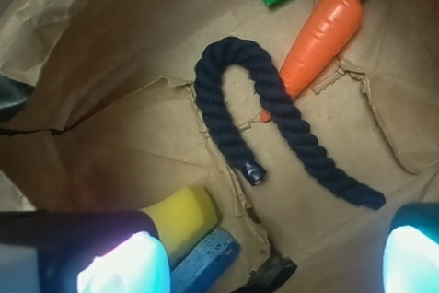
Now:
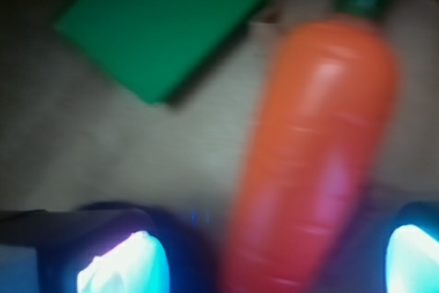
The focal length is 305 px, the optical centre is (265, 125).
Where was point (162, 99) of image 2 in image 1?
[270, 4]
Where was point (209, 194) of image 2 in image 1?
[277, 48]
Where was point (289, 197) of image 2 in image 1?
[313, 47]
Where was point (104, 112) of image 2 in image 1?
[241, 3]
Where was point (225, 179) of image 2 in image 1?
[285, 43]
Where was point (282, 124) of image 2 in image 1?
[317, 22]
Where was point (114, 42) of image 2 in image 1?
out of view
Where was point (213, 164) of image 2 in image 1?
[282, 37]
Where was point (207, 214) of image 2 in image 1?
[274, 55]
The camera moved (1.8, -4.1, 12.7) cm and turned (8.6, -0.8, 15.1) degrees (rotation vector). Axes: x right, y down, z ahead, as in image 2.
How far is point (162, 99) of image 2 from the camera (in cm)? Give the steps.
Same point in image 1: (270, 4)
Lens distortion: small
Without the rotation = (270, 4) rotated by (-8.6, 0.8, -15.1) degrees = (249, 56)
Parallax in x = 249 - 162 = 87 px
Pixels from centre = 249 - 265 = -16 px
Depth = (focal length * move right - pixels from centre * move ahead) / parallax = (305 * 1.8 - (-16) * 12.7) / 87 = (549 - (-203.2)) / 87 = 752.2 / 87 = 8.6 cm
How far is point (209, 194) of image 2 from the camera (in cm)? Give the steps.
Same point in image 1: (277, 48)
Lens distortion: small
Without the rotation = (277, 48) rotated by (-8.6, 0.8, -15.1) degrees = (267, 94)
Parallax in y = 94 - 194 = -100 px
Pixels from centre = 94 - 125 = -31 px
Depth = (focal length * move down - pixels from centre * move ahead) / parallax = (305 * (-4.1) - (-31) * 12.7) / (-100) = (-1250.5 - (-393.7)) / (-100) = -856.8 / (-100) = 8.6 cm
